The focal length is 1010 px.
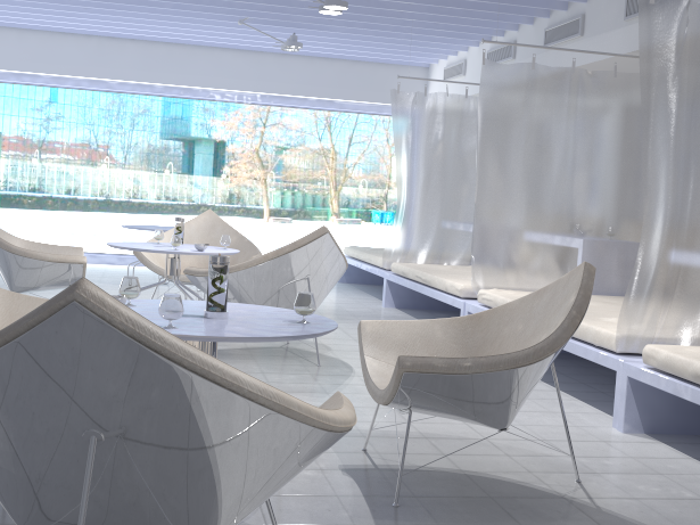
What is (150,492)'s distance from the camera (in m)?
1.89

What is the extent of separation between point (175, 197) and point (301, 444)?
11.1 metres

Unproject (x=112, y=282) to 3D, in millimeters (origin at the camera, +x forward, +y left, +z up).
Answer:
(9131, 2151, -185)

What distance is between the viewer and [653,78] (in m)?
4.31

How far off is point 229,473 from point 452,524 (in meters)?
1.22

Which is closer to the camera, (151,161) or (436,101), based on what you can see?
(436,101)

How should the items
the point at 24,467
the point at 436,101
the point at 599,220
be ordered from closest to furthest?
the point at 24,467 → the point at 599,220 → the point at 436,101

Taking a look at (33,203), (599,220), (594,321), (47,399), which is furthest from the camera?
(33,203)

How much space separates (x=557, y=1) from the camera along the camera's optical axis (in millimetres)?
7660

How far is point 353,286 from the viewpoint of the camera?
10.5 m

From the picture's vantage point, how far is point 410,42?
9951 millimetres

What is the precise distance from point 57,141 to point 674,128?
9617 mm

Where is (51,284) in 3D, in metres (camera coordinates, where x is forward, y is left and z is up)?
(6.00, 1.77, -0.13)

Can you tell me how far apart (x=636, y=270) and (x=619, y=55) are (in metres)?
2.63

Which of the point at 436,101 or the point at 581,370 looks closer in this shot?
the point at 581,370

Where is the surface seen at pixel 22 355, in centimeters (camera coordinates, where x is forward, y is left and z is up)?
(173, 56, -16)

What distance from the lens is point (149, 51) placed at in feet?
35.6

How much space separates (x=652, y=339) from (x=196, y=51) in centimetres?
772

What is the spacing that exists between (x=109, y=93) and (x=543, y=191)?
750 centimetres

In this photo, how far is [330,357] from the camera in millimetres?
5802

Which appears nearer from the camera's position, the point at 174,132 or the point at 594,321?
the point at 594,321

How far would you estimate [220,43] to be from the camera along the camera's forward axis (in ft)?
36.0

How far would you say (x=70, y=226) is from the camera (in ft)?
41.2
